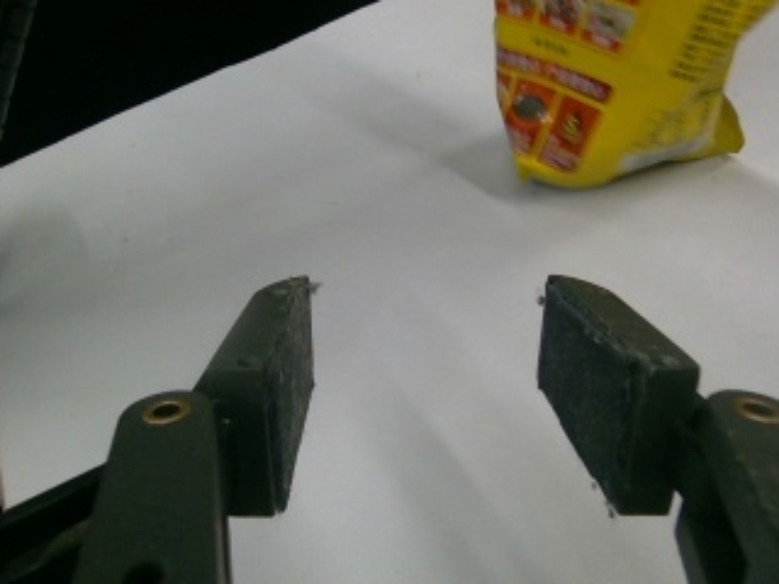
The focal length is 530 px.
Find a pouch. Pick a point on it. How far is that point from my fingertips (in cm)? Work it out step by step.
Where the fingertips would meet: at (428, 322), depth ≈ 11.2 cm
Pouch: at (614, 98), depth ≈ 17.9 cm
Ahead = object depth - fingertip depth = 17.9 - 11.2 = 6.7 cm
Right of the fingertips ≈ 6.9 cm
Down from the fingertips ≈ -7.2 cm
Straight-line distance = √(ahead² + right² + down²) = √(6.7² + 6.9² + (-7.2)²) = 12.0 cm
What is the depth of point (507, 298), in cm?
19.1
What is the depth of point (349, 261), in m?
0.218
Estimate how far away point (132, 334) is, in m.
0.214
